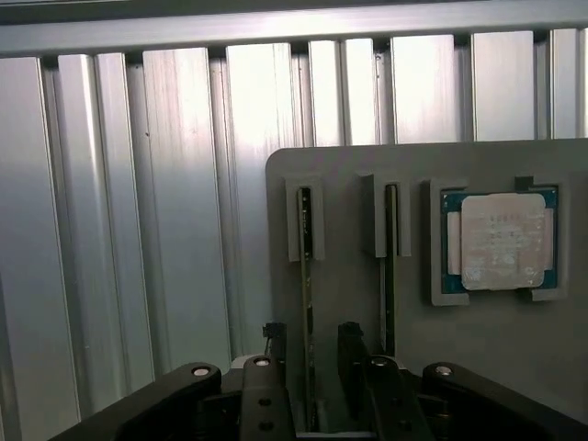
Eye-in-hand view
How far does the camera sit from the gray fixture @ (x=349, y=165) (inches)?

6.7 inches

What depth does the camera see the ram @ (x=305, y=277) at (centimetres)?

15.3 centimetres

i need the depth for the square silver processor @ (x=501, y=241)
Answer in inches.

6.3 inches

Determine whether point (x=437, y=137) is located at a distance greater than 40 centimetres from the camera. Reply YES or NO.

NO

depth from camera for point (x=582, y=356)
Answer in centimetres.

17.9 centimetres

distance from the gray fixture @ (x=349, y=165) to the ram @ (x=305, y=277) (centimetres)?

5.7 centimetres

